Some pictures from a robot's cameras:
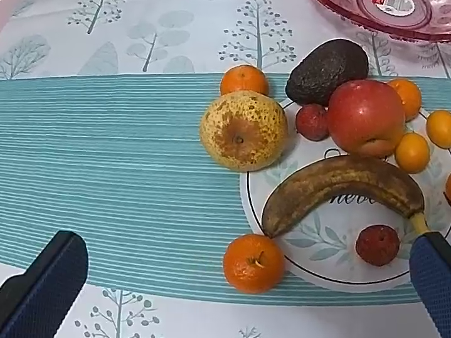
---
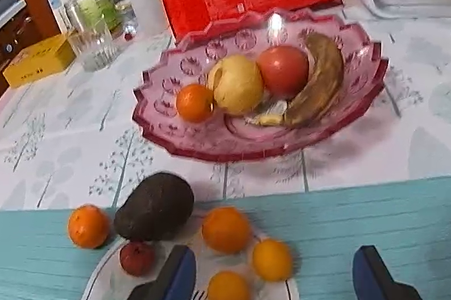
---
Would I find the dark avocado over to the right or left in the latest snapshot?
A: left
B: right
A: left

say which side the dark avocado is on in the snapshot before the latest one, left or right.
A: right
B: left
A: right

